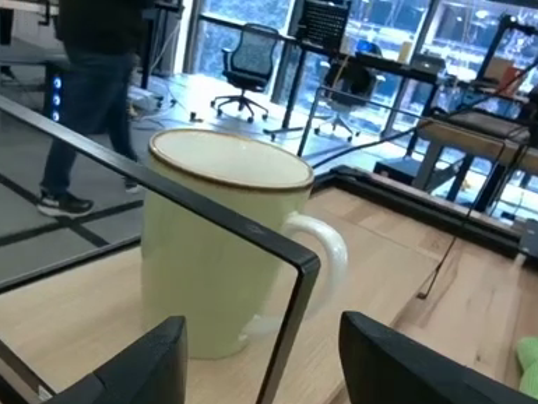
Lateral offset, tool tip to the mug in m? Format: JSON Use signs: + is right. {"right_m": -0.017}
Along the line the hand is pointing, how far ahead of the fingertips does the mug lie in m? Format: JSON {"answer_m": 0.133}
